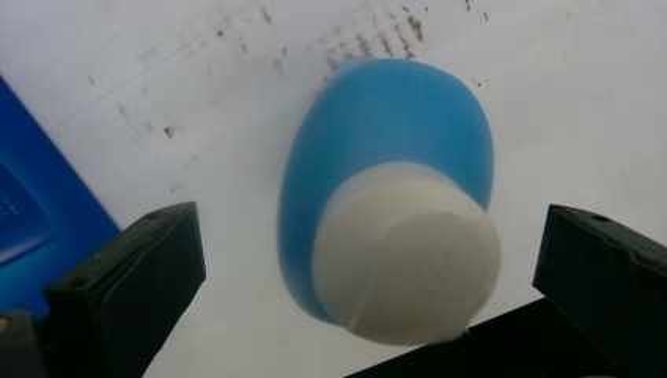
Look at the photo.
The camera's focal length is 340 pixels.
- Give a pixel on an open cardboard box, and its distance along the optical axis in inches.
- I can't answer that: there isn't an open cardboard box in the photo.
- Give the pixel coordinates of the white cap.
- (405, 257)
